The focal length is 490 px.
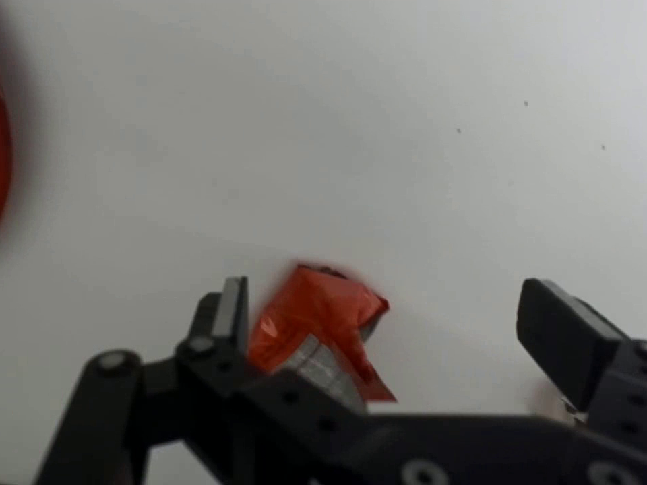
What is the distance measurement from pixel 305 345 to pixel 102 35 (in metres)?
0.190

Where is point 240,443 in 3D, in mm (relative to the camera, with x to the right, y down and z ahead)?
(-17, 40, 98)

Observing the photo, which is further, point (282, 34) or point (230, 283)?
point (282, 34)

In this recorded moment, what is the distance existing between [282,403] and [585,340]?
8.7cm

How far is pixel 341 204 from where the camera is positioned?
27.8cm

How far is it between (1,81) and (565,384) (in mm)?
258

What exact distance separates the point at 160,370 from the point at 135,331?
0.229 meters

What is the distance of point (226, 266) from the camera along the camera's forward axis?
0.297m

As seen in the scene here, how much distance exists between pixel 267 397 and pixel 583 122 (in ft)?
0.788

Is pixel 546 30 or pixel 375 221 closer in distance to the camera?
pixel 546 30

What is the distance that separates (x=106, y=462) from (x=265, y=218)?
0.206 metres

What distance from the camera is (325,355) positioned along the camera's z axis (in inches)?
10.88

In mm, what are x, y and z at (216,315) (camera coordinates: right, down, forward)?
(-29, 20, 132)

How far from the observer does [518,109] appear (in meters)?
0.255

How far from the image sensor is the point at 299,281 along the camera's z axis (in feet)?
0.954

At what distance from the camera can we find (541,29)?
23.4cm

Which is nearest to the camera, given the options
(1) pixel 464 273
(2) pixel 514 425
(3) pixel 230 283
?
(2) pixel 514 425

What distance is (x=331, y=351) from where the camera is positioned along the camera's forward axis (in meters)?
0.274

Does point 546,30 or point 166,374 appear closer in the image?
point 166,374

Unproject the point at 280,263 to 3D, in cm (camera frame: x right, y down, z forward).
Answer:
(-2.7, 1.3, 29.8)

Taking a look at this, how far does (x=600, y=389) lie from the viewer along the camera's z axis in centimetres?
9.9

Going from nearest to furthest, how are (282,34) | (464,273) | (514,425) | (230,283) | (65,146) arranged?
(514,425) < (230,283) < (282,34) < (65,146) < (464,273)

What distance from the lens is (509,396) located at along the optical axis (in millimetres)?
391
